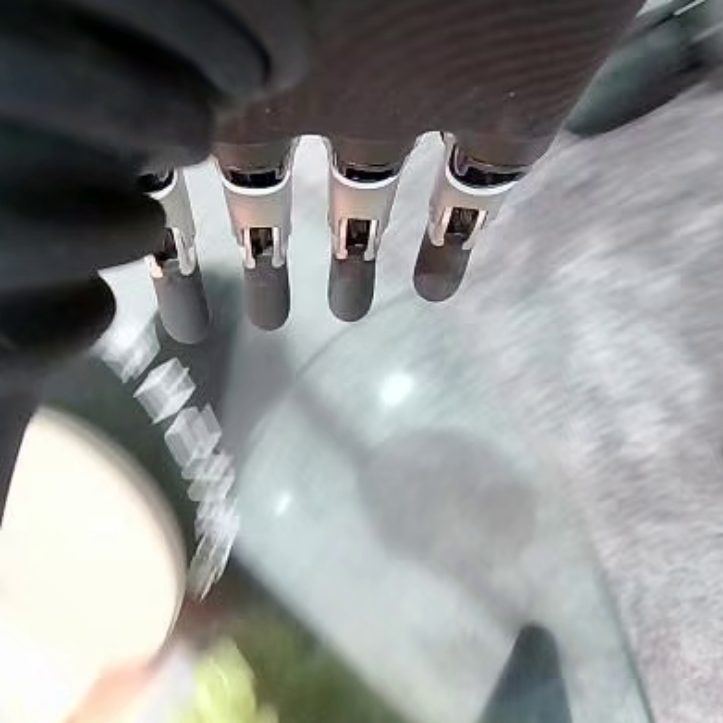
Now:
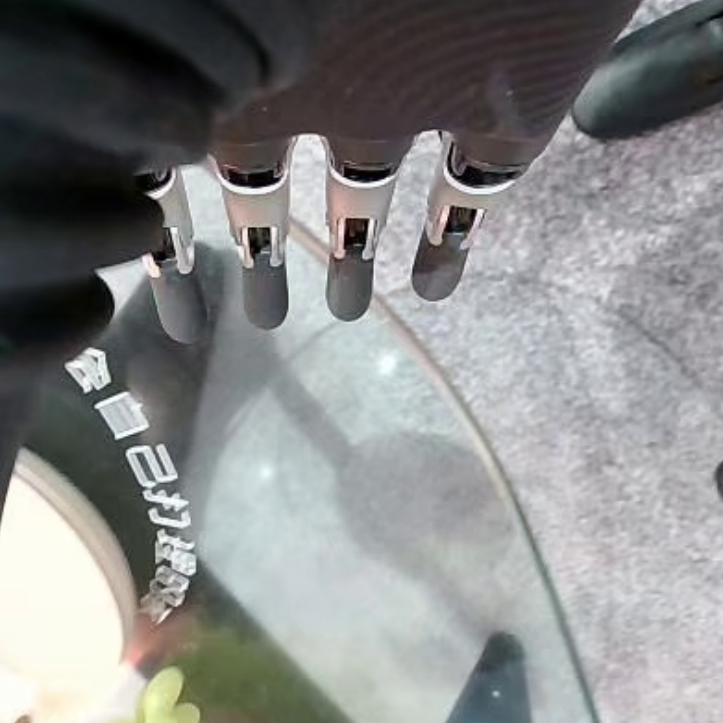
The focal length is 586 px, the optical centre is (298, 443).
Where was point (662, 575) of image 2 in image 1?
[688, 553]
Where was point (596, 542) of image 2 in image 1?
[618, 524]
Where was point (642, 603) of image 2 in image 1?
[670, 583]
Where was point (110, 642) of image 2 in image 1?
[163, 614]
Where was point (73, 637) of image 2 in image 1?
[123, 611]
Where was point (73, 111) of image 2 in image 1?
on the gripper
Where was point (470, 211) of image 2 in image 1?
on the gripper
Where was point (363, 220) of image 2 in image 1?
on the gripper
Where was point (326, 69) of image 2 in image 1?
on the gripper
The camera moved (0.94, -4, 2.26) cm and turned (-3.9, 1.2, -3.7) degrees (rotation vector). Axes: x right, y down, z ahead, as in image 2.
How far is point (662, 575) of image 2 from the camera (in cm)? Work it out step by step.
Match in image 1: (688, 553)
Lens distortion: small
Without the rotation = (688, 553) rotated by (3.9, -1.2, 3.7) degrees = (660, 535)
Parallax in y = 535 - 575 = -40 px
Pixels from centre = 535 - 443 = 92 px
Depth = (focal length * move down - pixels from centre * move ahead) / parallax = (586 * (-4) - 92 * 2.26) / (-40) = (-2344 - 207.92) / (-40) = -2551.92 / (-40) = 63.8 cm
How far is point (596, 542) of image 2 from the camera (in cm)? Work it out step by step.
Match in image 1: (618, 524)
Lens distortion: small
Without the rotation = (618, 524) rotated by (3.9, -1.2, 3.7) degrees = (595, 503)
Parallax in y = 503 - 542 = -39 px
Pixels from centre = 503 - 443 = 60 px
Depth = (focal length * move down - pixels from centre * move ahead) / parallax = (586 * (-4) - 60 * 2.26) / (-39) = (-2344 - 135.6) / (-39) = -2479.6 / (-39) = 63.6 cm
